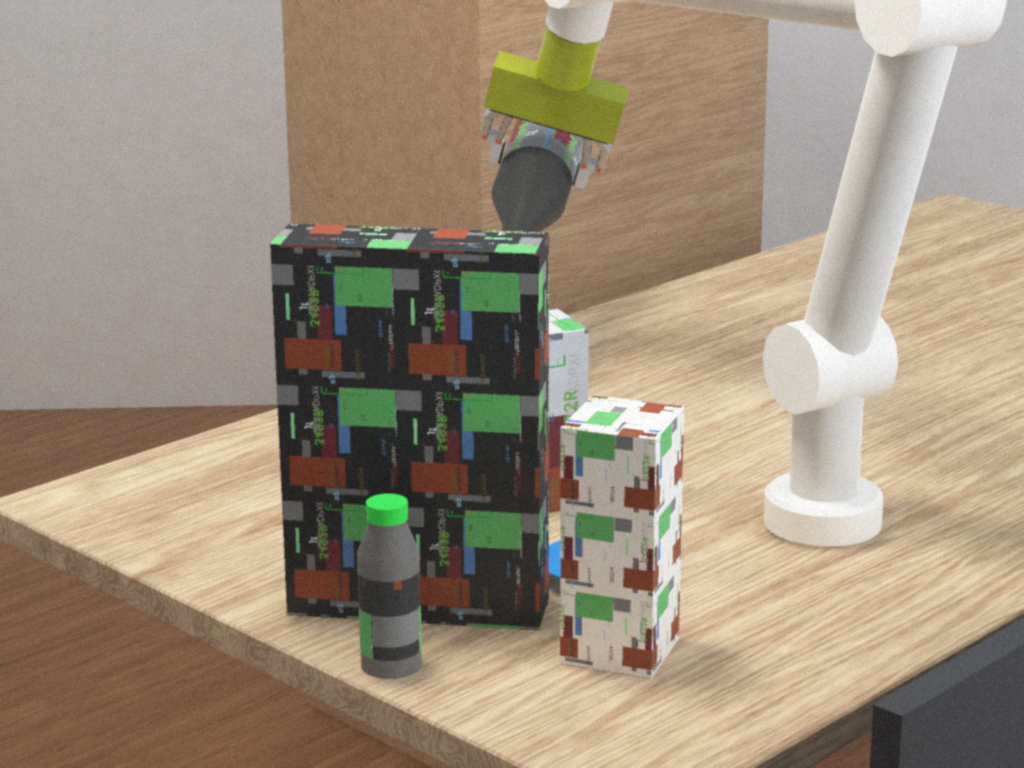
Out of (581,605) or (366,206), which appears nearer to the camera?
(581,605)

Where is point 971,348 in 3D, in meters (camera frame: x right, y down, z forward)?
(0.495, -0.038, 2.335)

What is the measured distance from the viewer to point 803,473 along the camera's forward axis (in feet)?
6.052

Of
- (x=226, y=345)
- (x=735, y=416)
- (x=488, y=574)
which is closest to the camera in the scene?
(x=488, y=574)

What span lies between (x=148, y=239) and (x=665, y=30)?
183.5cm

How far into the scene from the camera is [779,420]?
213.1 centimetres

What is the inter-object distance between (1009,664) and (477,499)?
49.1 centimetres

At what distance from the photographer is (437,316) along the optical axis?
1620 millimetres

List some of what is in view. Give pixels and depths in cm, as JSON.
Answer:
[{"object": "box", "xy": [620, 535], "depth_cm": 158.7}]

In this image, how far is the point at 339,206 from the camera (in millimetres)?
3040

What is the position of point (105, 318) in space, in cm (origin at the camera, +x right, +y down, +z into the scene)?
(-86.4, -13.9, 461.2)

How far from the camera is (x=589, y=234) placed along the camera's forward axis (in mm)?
3001

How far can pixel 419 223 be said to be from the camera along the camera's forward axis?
9.611 feet

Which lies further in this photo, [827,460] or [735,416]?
[735,416]

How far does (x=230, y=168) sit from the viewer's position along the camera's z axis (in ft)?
14.810

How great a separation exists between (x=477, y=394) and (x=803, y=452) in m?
0.344

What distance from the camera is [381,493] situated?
1.675m

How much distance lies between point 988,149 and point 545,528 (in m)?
3.087
